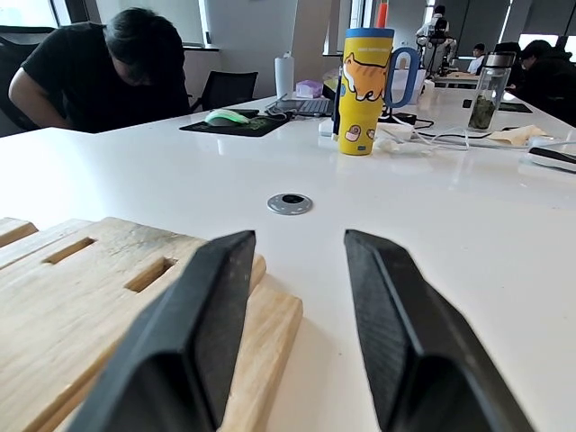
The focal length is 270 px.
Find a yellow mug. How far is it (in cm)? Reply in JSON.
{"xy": [369, 62], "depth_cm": 45.4}
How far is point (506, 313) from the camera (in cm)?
19.6
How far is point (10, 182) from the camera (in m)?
0.408
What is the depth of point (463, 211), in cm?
33.4
